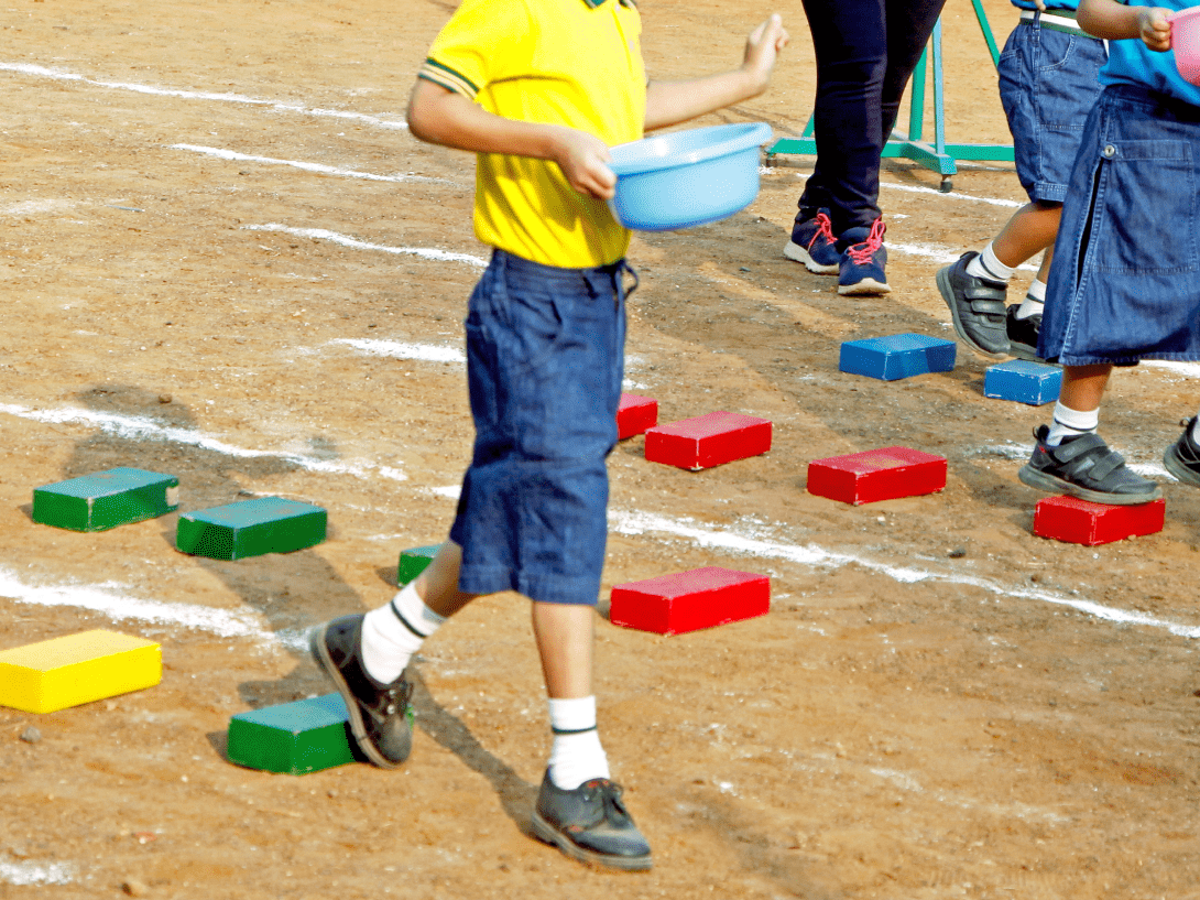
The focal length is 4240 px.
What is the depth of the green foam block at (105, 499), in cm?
922.9
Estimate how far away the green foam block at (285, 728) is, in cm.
701.2
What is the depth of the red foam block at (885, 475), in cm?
1005.8
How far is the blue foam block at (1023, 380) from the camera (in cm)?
1188.3
